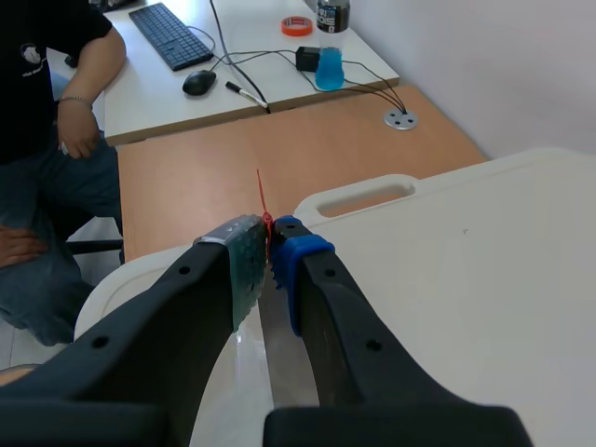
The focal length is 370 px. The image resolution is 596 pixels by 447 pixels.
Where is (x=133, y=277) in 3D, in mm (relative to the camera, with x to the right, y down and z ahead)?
(-146, 48, 310)

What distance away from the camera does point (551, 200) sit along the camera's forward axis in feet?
1.20

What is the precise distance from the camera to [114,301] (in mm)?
296

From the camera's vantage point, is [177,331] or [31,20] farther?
[31,20]

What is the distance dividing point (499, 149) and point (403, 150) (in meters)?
0.18

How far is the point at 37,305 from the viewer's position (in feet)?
2.80

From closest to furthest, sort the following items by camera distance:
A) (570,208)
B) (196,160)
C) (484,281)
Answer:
(484,281), (570,208), (196,160)

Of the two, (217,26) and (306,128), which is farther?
(217,26)

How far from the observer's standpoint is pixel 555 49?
537 millimetres

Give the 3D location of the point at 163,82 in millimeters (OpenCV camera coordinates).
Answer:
(-342, -339, 883)

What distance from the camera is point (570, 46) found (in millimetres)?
517

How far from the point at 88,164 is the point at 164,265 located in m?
0.76

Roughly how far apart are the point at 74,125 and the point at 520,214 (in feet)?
2.90

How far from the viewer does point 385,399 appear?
2.15 inches

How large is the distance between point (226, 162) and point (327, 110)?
267 millimetres

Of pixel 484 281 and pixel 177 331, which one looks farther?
pixel 484 281

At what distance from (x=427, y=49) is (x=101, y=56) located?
2.513 ft

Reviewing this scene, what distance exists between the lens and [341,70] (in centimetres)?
85.2

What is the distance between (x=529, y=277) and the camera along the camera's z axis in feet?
1.03

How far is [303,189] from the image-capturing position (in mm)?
684

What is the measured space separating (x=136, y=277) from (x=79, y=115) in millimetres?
684

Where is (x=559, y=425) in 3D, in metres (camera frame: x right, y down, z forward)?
(0.173, 0.138, 0.244)

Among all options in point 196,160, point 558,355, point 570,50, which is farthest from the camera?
point 196,160
